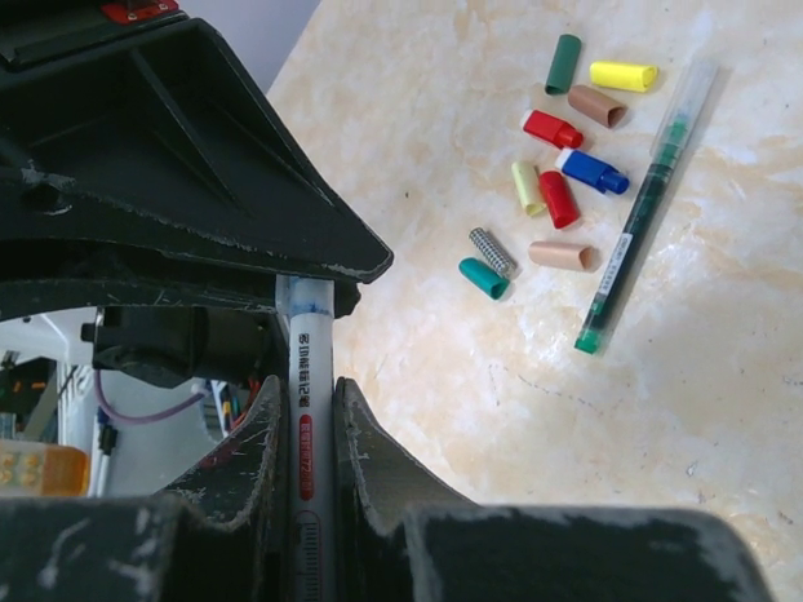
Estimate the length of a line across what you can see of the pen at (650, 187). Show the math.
Real size ≈ 14.3 cm
Edge pixels: (582, 351), (705, 59)
Apparent size = √((705 - 582)² + (351 - 59)²) = 317 px
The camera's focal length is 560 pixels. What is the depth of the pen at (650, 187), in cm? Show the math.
Distance from the camera = focal length × real size / apparent size = 560 × 14.3 / 317 = 25.3 cm
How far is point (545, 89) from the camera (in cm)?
31.2
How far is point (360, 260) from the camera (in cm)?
14.2
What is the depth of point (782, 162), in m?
0.223
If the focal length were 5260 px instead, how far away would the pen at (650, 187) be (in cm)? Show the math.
Distance from the camera = focal length × real size / apparent size = 5260 × 14.3 / 317 = 237.3 cm
